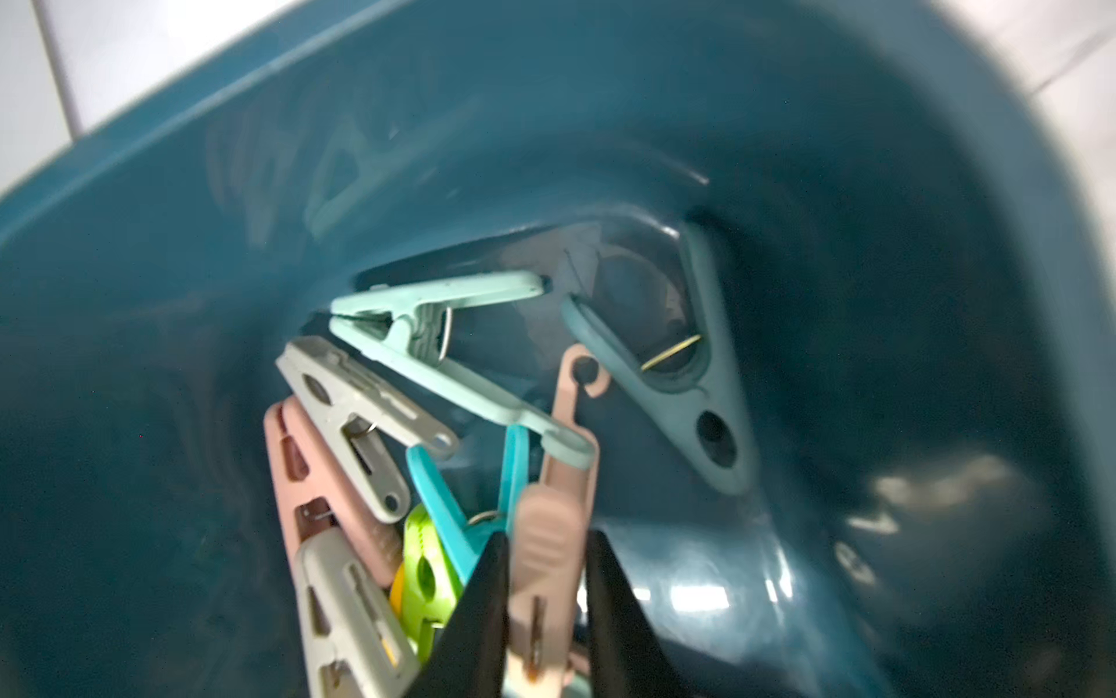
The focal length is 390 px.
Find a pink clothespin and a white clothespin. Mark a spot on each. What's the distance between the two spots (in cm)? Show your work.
Pink clothespin: pixel (555, 502), depth ≈ 8.3 cm
White clothespin: pixel (362, 662), depth ≈ 9.4 cm
Difference in the image plane ≈ 6.2 cm
Depth difference = 9.4 - 8.3 = 1.1 cm
Straight-line distance = √(difference in the image plane² + depth difference²) = √(6.2² + 1.1²) = 6.3 cm
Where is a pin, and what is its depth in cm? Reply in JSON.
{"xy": [691, 398], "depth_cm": 9.3}
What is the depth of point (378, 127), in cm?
6.1
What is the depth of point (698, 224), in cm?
8.5
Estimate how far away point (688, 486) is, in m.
0.098
